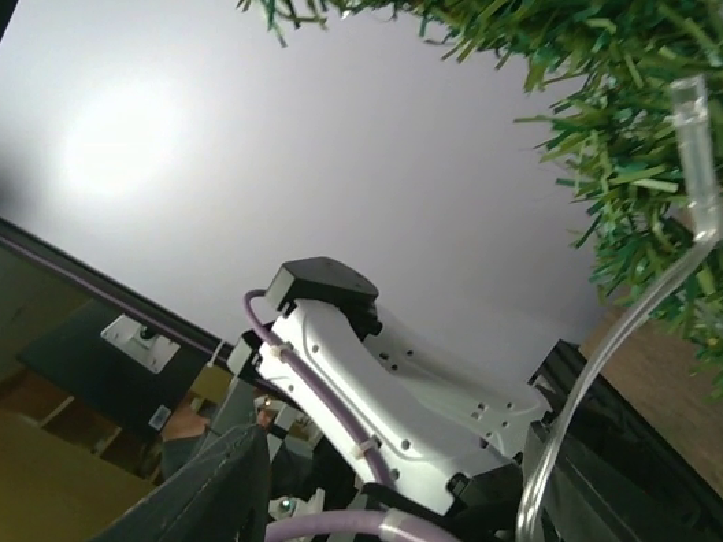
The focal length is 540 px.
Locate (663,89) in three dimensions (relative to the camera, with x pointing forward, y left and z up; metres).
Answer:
(0.116, -0.068, 0.041)

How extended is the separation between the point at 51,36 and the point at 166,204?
26.9cm

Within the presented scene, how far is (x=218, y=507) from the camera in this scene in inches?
2.88

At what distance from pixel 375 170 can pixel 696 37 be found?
67.1 centimetres

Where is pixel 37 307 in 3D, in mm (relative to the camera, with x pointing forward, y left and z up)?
(3649, 2157, -241)

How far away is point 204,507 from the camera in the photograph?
69 mm

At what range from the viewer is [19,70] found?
0.753 m

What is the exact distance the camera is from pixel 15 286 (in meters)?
3.298

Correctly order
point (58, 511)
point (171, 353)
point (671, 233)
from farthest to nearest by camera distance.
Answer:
point (58, 511), point (171, 353), point (671, 233)

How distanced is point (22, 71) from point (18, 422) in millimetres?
3461

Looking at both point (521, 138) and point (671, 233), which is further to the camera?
point (521, 138)

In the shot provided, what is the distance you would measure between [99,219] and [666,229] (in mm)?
807

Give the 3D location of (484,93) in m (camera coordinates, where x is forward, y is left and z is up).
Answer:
(0.753, -0.176, 0.254)

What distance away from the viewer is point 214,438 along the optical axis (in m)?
0.946

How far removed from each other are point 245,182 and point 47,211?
298mm

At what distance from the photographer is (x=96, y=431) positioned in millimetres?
3706

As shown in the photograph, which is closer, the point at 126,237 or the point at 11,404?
the point at 126,237

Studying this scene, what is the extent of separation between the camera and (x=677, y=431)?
0.535 metres

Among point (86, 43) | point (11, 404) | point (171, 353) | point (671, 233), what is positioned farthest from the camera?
point (11, 404)

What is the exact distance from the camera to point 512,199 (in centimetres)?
78.8

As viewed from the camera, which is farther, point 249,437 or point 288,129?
point 288,129

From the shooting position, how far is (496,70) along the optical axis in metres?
0.746

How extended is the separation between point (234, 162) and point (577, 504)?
76.2 centimetres
